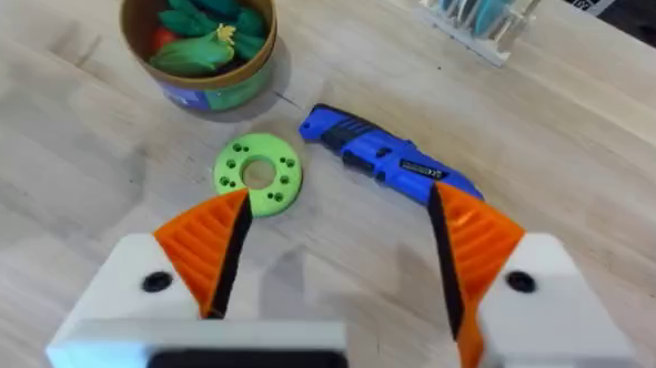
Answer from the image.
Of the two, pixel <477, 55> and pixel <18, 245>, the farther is pixel <477, 55>.
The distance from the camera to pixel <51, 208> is 410 millimeters.
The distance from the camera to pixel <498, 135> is 471 millimeters.
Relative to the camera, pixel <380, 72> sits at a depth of 479 millimeters.
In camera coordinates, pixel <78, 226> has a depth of 408 millimeters.
